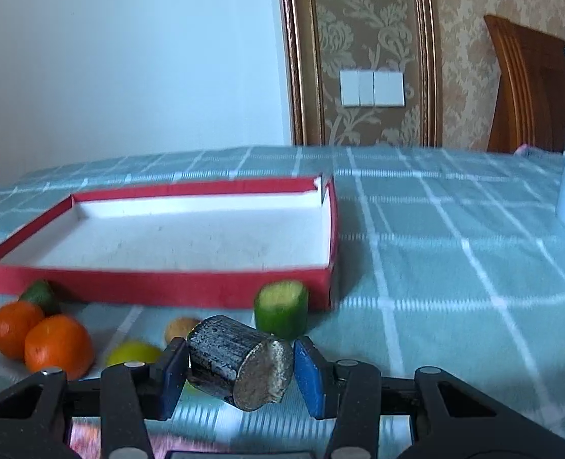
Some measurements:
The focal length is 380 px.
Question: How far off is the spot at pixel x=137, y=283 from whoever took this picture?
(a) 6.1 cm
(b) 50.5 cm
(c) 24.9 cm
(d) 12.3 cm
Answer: (c)

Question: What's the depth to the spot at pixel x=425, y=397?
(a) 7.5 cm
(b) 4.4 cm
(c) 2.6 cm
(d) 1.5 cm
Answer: (a)

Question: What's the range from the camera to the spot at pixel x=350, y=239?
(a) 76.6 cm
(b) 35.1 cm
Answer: (b)

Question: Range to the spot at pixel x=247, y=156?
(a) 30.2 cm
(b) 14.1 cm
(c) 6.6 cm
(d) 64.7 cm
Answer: (d)

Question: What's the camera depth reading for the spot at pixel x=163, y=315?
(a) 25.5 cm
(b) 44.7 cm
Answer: (a)

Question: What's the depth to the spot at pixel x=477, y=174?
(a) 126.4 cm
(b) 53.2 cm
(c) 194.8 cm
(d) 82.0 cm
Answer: (b)

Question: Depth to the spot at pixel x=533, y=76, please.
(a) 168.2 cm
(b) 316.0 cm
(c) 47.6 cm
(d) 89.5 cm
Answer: (d)

